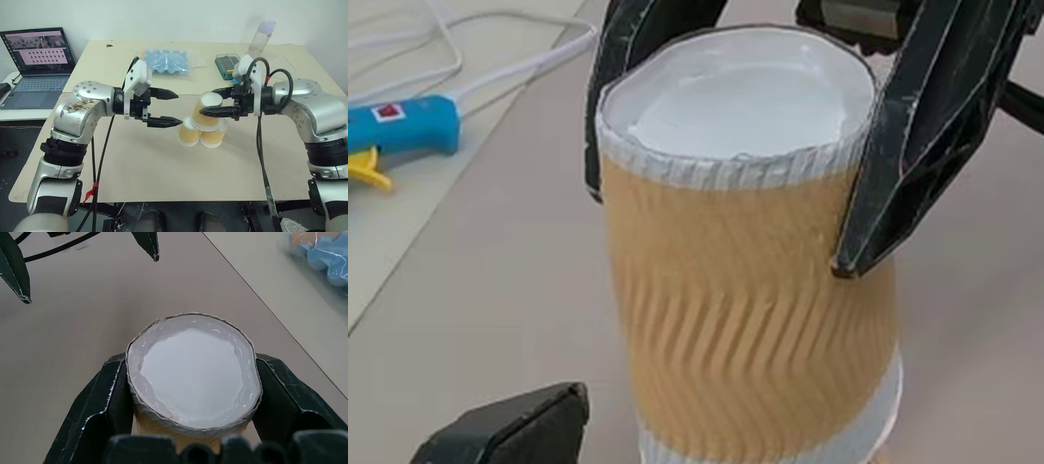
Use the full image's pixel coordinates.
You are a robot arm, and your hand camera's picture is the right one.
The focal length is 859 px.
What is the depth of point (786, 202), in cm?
13.4
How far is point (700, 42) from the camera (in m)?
0.15
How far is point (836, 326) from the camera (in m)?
0.15
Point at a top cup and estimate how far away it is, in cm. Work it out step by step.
Position in the image: (747, 281)
Endpoints: (618, 290), (892, 264)
Apparent size = sqrt((892 - 618)^2 + (290 - 264)^2) = 275 px
Real size ≈ 5.0 cm
Distance = focal length * real size / apparent size = 859 * 5.0 / 275 = 15.6 cm
